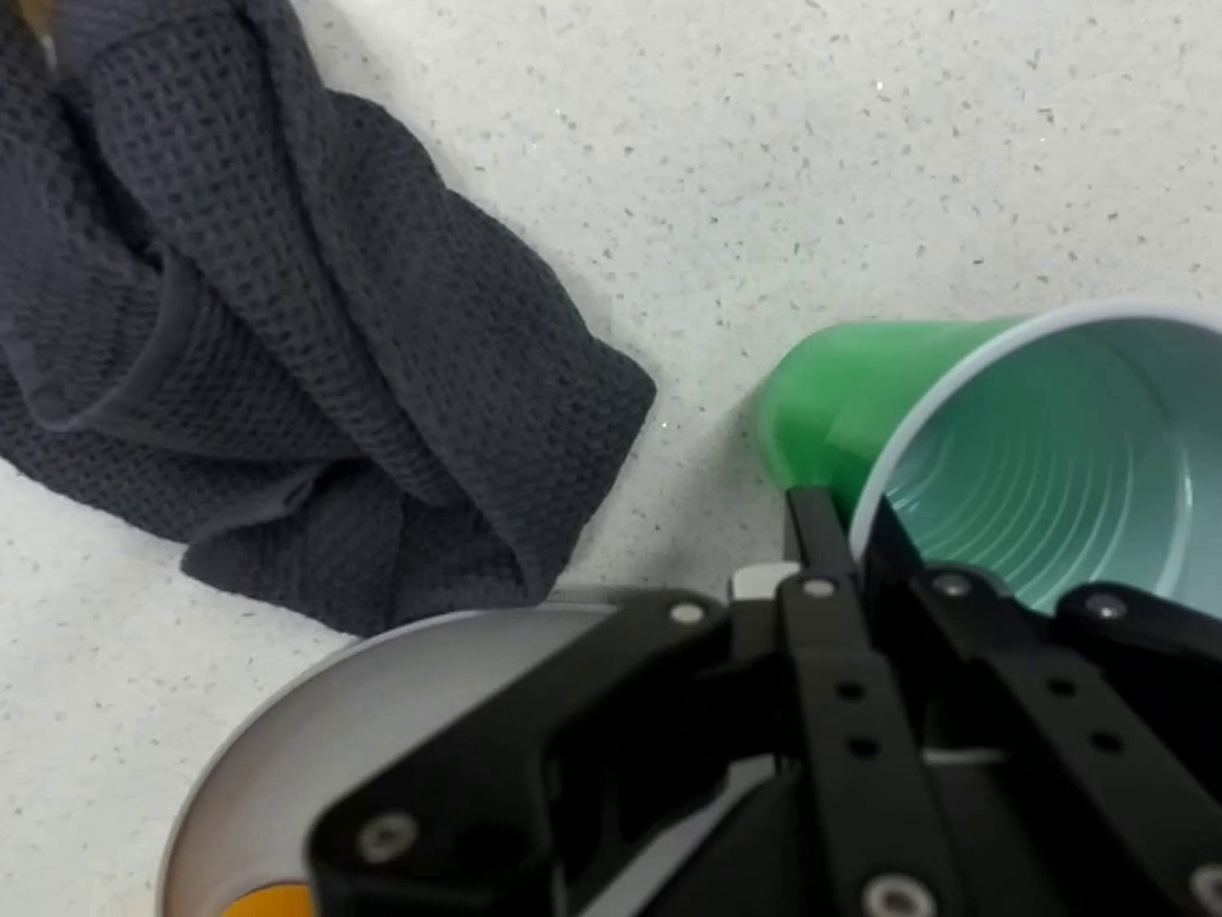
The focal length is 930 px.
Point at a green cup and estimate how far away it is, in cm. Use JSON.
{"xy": [1091, 443], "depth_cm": 20.3}
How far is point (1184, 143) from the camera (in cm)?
28.4
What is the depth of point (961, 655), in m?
0.110
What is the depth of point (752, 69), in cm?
26.5
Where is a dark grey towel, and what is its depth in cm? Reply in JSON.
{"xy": [276, 358], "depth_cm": 20.9}
